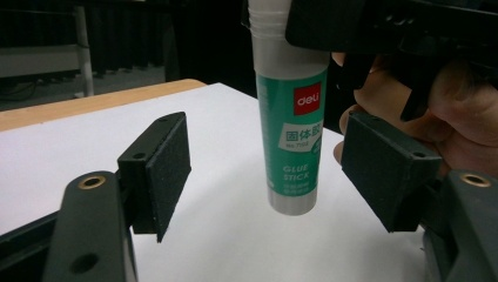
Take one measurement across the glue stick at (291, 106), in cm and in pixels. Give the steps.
True size ≈ 2.4 cm
Opposite edges: (260, 109), (324, 103)
Size in pixels = √((324 − 260)² + (109 − 103)²) = 64 px
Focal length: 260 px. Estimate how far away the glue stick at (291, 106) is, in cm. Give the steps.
Depth = focal length × true size ÷ size in pixels = 260 × 2.4 ÷ 64 = 9.8 cm
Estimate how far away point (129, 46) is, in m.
2.237
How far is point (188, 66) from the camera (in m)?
1.474
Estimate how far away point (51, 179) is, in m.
0.278
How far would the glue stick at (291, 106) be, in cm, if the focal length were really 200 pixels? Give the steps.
Depth = focal length × true size ÷ size in pixels = 200 × 2.4 ÷ 64 = 7.5 cm
